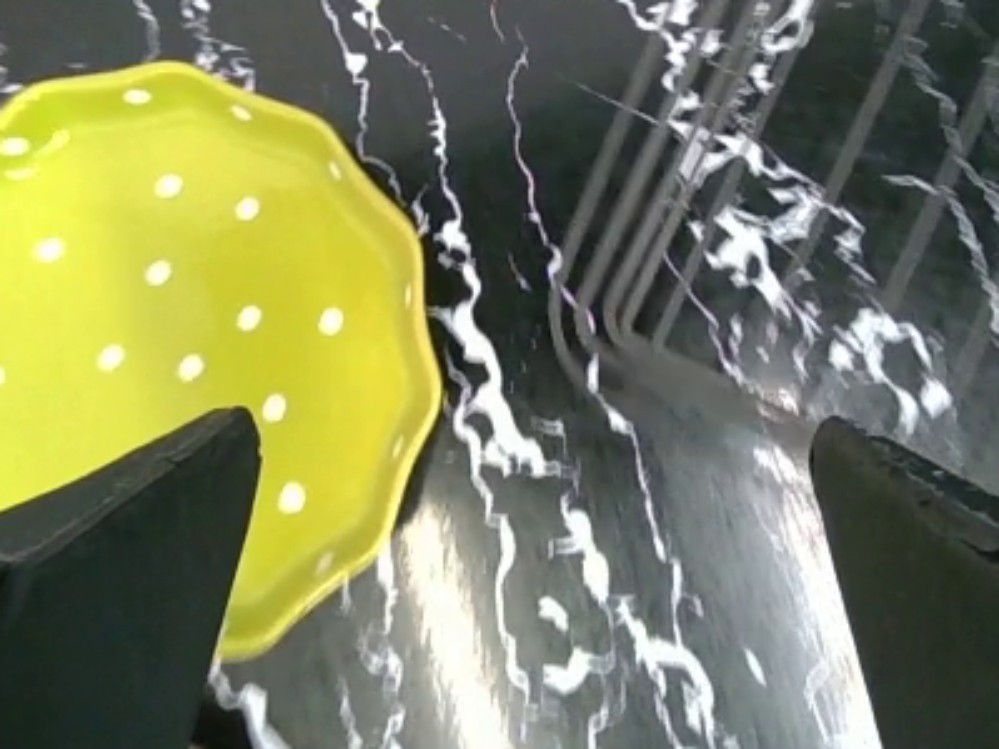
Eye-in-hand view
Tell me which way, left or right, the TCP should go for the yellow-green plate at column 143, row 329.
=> left
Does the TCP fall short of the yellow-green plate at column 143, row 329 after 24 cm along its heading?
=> no
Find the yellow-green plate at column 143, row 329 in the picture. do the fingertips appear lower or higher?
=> lower
